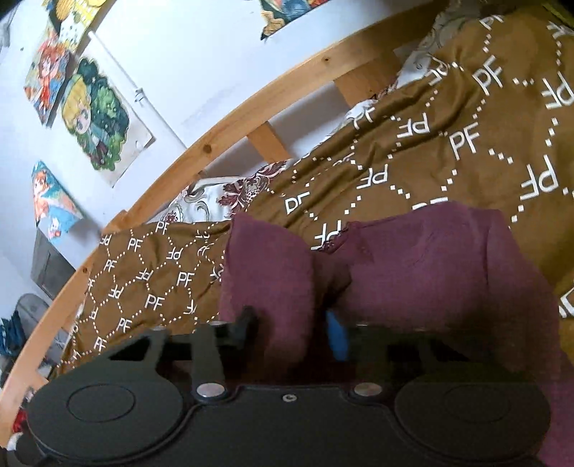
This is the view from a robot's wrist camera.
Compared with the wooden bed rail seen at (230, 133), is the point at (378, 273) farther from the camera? no
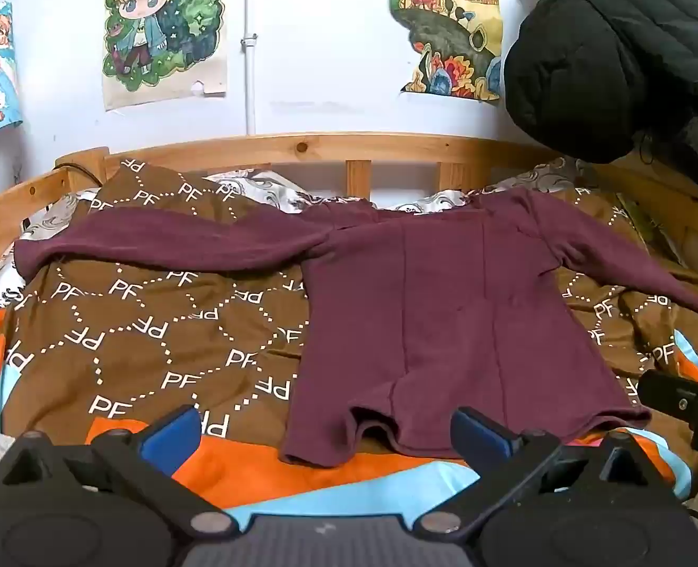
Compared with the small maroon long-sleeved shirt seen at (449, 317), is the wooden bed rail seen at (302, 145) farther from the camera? yes
